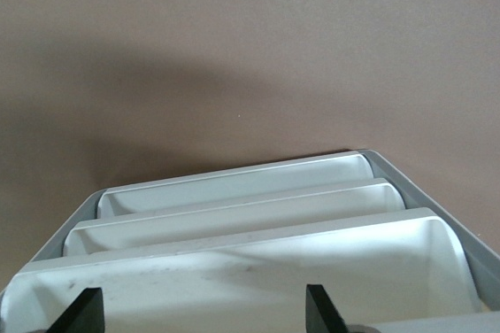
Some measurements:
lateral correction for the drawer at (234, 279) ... Right: 1.4 cm
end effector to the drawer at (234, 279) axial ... 4.2 cm
